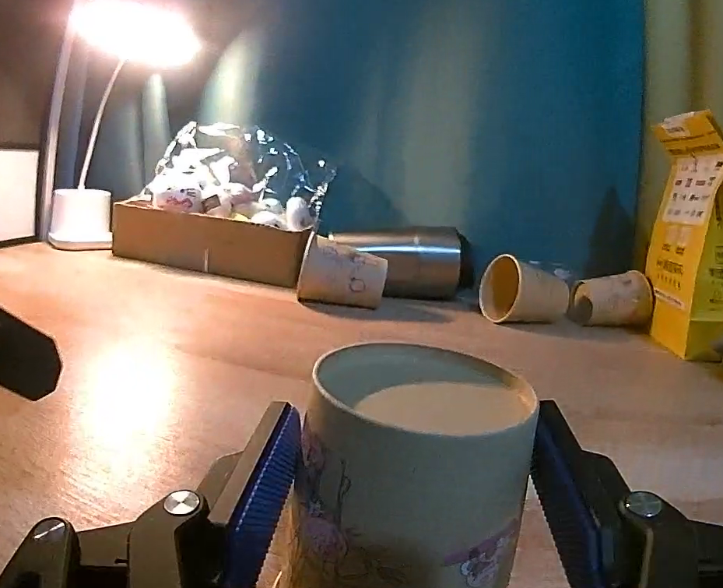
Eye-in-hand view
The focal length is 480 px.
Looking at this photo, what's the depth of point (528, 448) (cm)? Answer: 9.3
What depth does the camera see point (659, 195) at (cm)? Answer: 55.1
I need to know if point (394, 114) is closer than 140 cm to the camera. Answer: Yes.
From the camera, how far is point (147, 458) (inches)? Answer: 7.5
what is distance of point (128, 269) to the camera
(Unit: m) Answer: 0.510
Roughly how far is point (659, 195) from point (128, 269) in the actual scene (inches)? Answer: 26.8
